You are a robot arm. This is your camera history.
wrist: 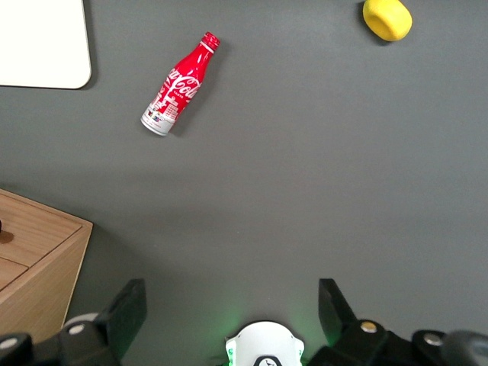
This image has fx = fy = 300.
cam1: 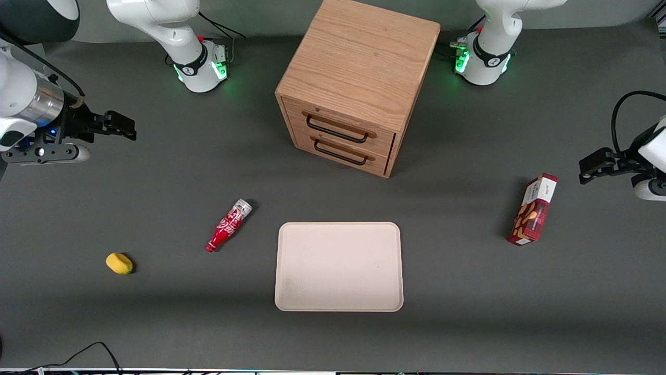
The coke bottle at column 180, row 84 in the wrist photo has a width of 0.052 m.
